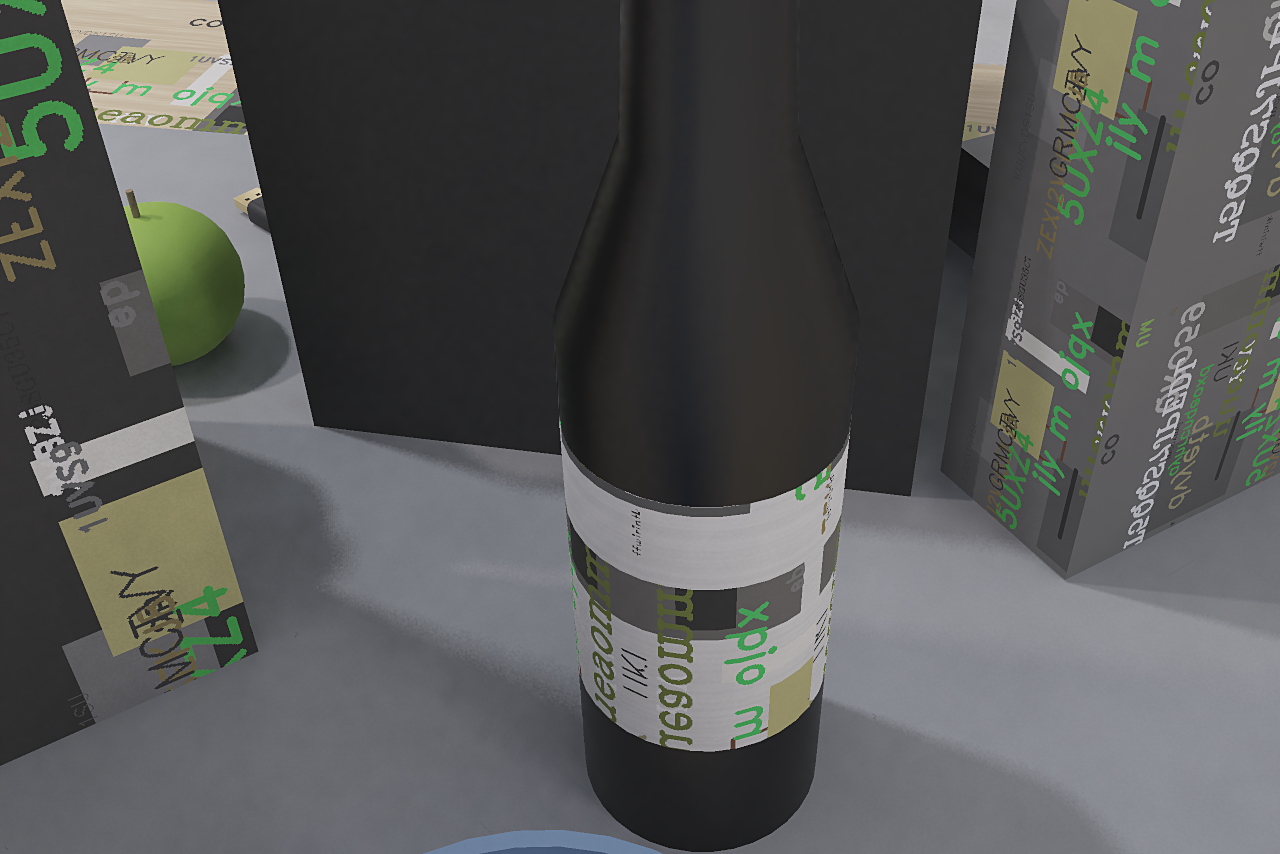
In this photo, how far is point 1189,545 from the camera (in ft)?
1.333

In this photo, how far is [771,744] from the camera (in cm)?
30.9

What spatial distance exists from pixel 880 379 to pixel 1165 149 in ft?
0.374

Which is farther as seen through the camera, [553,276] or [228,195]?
[228,195]

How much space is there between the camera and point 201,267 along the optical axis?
1.504 feet

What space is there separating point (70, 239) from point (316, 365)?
0.513ft

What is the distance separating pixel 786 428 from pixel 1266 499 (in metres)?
0.243

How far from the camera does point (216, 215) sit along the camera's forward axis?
0.568 metres

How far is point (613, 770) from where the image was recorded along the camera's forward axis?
32.3 centimetres

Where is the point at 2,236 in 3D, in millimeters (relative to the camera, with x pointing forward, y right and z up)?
(278, -131, 39)

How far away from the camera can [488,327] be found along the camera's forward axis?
0.416 meters

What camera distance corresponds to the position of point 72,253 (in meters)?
0.288

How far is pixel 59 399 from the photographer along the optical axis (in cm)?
30.5

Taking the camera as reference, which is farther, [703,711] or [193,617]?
[193,617]

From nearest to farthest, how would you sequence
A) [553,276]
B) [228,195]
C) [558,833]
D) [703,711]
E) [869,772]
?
[558,833] → [703,711] → [869,772] → [553,276] → [228,195]

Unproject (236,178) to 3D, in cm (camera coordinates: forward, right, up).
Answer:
(59.2, -17.7, 10.9)

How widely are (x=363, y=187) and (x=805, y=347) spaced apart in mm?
194

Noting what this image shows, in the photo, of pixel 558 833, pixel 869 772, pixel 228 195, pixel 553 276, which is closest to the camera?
pixel 558 833

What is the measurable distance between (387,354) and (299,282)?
3.5cm

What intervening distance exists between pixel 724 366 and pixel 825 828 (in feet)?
0.488

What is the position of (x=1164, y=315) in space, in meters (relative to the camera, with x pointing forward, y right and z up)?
(0.343, 0.133, 0.028)

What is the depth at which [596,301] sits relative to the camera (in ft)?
0.802

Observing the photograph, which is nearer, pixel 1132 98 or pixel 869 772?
pixel 1132 98
